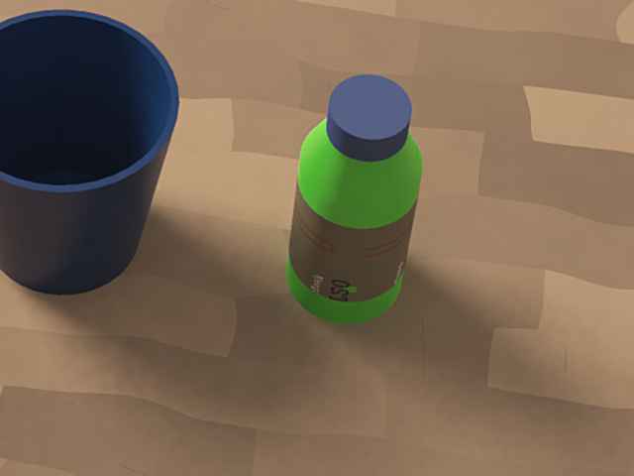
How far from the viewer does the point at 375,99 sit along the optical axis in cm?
83.2

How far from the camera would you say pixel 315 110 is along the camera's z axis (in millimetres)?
963

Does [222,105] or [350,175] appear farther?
[222,105]

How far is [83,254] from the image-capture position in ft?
2.86

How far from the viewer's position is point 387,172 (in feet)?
2.75

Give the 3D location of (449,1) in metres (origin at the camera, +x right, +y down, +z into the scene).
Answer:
(0.057, -0.102, 1.005)

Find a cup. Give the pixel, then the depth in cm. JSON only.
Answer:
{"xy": [78, 132], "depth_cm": 91.4}

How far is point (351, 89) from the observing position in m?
0.83

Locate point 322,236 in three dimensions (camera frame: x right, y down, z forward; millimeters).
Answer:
(2, -1, 862)

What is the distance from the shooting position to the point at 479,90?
0.98 meters

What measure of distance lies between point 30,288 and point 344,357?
0.408ft

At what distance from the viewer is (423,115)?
96.7 cm

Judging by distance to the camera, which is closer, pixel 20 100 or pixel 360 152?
pixel 360 152

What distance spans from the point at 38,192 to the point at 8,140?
84mm

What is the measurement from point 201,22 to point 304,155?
0.15 meters

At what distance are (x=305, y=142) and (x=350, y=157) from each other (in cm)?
3.1

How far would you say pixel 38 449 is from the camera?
33.78 inches

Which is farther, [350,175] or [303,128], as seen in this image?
[303,128]
